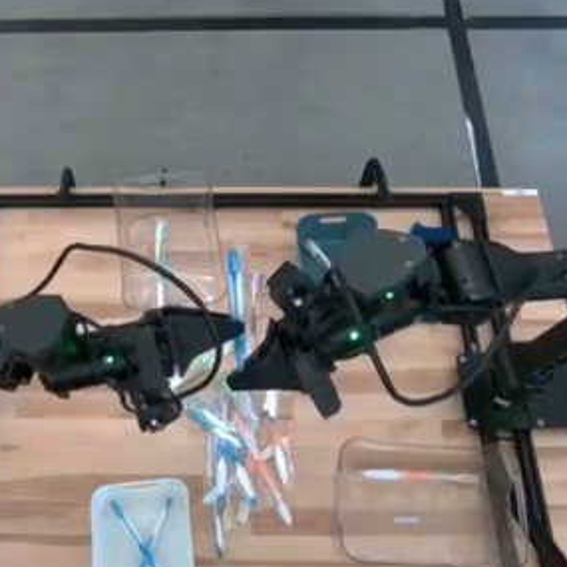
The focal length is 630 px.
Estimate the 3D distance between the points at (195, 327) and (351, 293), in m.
0.15
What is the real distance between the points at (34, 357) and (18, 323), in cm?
3.4
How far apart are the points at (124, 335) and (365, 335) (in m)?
0.23
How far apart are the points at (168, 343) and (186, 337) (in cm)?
2.6
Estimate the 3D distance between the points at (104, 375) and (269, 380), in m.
0.17
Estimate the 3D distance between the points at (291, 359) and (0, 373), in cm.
28.2
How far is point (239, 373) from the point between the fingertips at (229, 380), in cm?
1.8
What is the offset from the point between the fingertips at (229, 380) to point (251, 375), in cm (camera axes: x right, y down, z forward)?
2.1, -0.9, -1.9
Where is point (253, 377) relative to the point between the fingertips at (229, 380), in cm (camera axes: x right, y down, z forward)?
2.3, -0.7, -1.9
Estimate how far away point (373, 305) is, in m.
0.57
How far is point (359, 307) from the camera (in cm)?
60.4
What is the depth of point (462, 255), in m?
0.59
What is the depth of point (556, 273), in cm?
59.8
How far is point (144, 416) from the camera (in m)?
0.61
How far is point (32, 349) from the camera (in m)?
0.56
